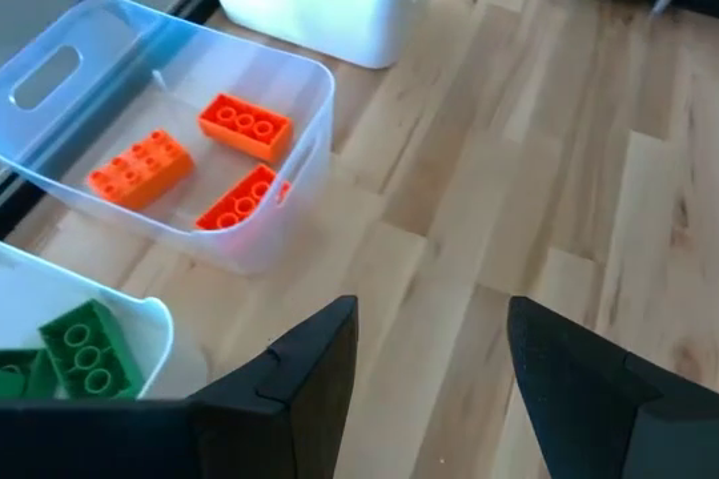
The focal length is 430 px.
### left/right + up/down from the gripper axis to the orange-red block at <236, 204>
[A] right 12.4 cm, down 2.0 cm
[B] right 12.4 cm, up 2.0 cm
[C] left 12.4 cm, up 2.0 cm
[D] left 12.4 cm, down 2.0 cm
D

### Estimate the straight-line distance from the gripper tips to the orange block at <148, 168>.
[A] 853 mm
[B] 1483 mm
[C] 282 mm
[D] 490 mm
C

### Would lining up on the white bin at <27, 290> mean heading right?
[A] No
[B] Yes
A

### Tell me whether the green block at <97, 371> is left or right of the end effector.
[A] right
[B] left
B

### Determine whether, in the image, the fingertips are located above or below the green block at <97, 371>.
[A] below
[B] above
B

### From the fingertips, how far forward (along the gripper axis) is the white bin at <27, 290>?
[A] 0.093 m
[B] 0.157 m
B

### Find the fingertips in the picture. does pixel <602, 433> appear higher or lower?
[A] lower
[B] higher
A

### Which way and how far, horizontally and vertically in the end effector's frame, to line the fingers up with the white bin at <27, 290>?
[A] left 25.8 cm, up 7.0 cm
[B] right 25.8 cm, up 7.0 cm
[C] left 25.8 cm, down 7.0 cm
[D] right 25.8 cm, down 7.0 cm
C

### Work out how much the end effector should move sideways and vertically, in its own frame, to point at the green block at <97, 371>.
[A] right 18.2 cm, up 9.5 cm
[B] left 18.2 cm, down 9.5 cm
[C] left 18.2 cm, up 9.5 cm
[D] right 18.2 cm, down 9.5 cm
B

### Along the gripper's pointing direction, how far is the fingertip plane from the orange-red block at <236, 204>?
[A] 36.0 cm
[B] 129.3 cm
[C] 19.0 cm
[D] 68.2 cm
C

